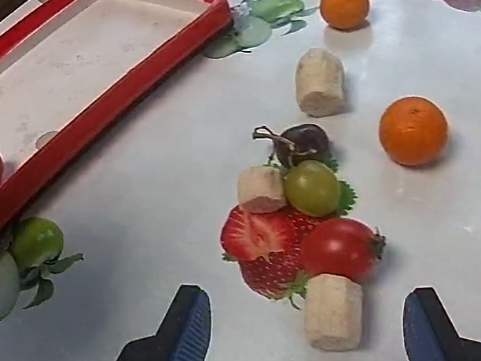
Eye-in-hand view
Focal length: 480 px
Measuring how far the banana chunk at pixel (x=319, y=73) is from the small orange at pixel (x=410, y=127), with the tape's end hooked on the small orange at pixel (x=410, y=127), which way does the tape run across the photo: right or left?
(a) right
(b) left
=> (b)
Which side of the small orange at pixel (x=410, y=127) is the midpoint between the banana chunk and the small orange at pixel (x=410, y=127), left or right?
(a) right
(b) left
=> (b)
